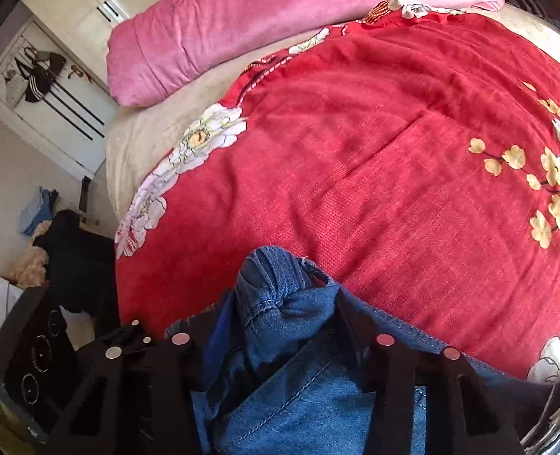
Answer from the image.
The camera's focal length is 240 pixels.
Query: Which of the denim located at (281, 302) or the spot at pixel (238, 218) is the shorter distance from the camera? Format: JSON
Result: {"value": "denim located at (281, 302)"}
